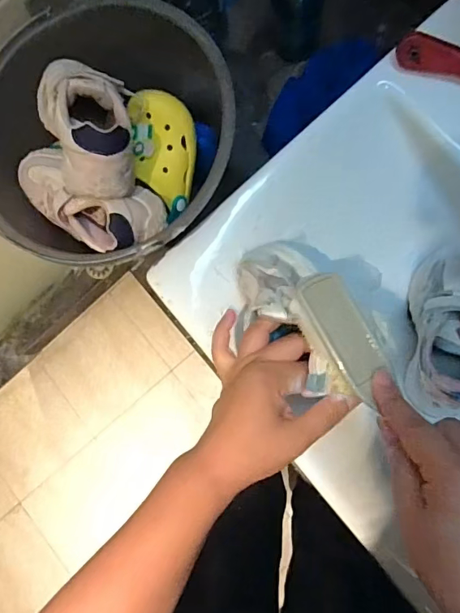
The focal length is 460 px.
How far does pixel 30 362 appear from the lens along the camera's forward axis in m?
1.275

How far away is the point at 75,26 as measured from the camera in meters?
0.482

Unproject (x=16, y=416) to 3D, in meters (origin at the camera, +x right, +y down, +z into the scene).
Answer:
(-0.602, 0.311, 1.278)

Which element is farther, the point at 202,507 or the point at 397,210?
the point at 397,210

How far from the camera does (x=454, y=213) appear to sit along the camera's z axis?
495 mm

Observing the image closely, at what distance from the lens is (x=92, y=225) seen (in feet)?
1.592

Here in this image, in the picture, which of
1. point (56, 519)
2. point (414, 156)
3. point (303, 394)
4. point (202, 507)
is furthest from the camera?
point (56, 519)

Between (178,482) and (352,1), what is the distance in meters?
0.617

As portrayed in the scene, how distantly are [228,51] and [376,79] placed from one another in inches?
9.57

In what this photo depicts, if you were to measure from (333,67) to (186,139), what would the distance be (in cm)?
23.6

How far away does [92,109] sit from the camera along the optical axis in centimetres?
45.5

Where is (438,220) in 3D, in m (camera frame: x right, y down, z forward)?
(0.227, -0.093, 0.504)

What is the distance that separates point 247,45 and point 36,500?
1.227m

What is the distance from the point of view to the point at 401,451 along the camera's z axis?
0.975 feet

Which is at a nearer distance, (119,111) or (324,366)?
(324,366)

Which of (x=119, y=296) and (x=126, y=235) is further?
(x=119, y=296)

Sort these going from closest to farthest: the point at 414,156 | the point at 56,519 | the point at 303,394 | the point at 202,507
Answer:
the point at 202,507
the point at 303,394
the point at 414,156
the point at 56,519

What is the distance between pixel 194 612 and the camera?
0.433 m

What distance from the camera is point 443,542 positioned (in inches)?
10.27

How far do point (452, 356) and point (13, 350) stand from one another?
1.129 meters

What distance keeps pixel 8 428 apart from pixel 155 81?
1.091 m

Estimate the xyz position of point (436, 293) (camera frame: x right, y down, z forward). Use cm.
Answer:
(21.4, -1.3, 47.7)

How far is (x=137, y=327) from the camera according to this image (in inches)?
49.54
